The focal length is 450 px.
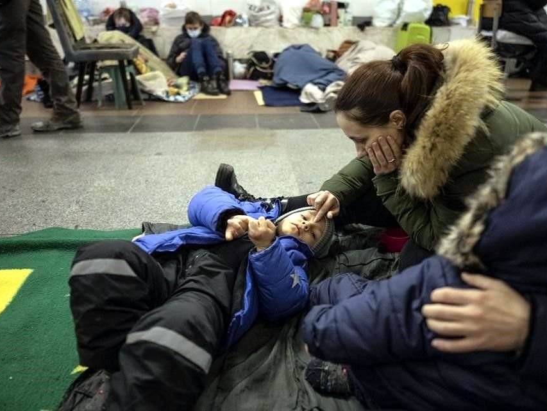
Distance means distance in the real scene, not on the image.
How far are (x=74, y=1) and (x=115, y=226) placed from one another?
4711mm

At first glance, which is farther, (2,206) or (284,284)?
(2,206)

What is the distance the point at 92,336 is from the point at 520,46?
4.51 metres

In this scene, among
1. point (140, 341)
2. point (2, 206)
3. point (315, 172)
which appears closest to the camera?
point (140, 341)

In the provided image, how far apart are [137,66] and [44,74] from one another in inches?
57.5

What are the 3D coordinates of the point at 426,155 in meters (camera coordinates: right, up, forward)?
(0.38, 0.12, 1.13)

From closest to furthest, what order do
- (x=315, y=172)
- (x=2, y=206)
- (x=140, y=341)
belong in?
(x=140, y=341) → (x=2, y=206) → (x=315, y=172)

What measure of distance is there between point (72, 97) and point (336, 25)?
3.68 m

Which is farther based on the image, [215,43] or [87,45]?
[215,43]

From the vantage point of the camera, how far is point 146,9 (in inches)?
223

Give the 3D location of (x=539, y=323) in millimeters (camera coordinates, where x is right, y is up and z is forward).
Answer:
(407, -181, 698)

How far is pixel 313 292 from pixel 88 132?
2.70 meters

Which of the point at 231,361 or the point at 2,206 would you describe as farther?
the point at 2,206

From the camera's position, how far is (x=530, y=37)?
4.04m

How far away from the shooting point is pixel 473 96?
1080 mm

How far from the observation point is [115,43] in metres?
4.34

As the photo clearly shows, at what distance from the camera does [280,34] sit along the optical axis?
573 cm

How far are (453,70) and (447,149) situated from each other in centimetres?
21

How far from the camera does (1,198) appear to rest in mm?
2309

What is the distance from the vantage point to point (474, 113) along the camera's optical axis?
1.08m

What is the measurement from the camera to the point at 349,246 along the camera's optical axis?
71.8 inches

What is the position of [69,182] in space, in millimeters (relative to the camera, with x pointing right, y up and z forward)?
(-1140, 127, 2523)

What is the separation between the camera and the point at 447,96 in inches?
43.2
